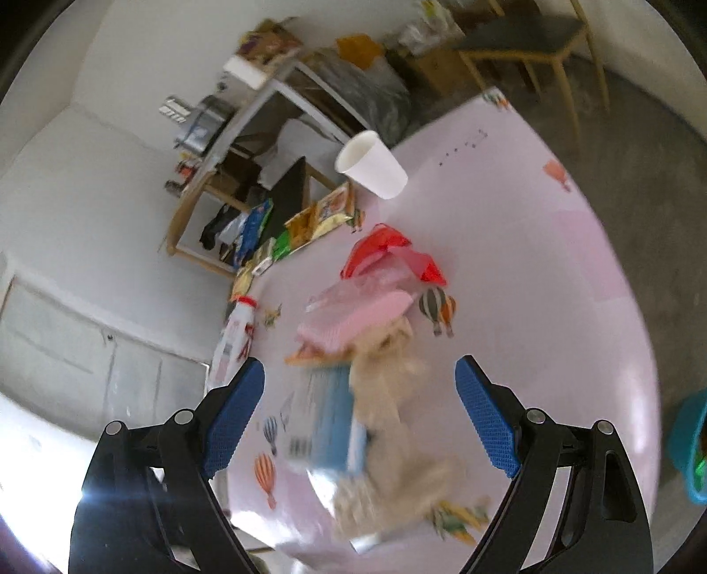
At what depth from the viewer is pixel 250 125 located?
1.657 metres

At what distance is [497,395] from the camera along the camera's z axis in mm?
78

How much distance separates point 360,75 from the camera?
1160mm

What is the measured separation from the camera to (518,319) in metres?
0.160

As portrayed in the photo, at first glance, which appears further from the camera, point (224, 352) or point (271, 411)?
point (224, 352)

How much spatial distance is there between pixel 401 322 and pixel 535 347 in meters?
0.111

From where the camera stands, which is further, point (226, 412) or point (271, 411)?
point (271, 411)

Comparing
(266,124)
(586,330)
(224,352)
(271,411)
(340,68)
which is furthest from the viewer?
(266,124)

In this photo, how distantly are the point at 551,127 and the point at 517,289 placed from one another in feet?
2.881

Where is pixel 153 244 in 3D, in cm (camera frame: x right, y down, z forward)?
(-171.5, -38.2, 174.6)

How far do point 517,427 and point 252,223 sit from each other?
0.887 metres

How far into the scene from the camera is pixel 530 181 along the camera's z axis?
185 millimetres

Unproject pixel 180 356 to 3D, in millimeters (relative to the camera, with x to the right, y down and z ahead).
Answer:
(-1412, 513, 1740)

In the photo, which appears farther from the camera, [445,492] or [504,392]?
[445,492]

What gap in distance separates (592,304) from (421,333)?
0.434 feet

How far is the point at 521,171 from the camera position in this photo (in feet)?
0.634

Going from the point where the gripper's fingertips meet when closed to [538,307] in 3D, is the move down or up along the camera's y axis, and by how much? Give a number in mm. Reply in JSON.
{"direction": "up", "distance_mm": 25}

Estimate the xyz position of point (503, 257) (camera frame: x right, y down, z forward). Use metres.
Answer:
(0.107, -0.025, 0.184)

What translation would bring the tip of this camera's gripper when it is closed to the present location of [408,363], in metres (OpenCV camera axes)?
(0.036, 0.021, 0.078)

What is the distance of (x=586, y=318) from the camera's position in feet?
0.412

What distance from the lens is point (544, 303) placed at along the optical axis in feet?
0.492

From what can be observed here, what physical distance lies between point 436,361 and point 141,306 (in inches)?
85.75

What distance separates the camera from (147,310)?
5.173ft

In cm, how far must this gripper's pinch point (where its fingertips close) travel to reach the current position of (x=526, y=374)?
10.5

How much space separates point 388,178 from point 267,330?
276 mm

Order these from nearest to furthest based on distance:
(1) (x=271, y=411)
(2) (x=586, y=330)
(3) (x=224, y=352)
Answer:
1. (2) (x=586, y=330)
2. (1) (x=271, y=411)
3. (3) (x=224, y=352)

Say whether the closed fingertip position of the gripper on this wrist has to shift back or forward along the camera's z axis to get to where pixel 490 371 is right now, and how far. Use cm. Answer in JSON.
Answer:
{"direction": "forward", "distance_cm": 3.1}
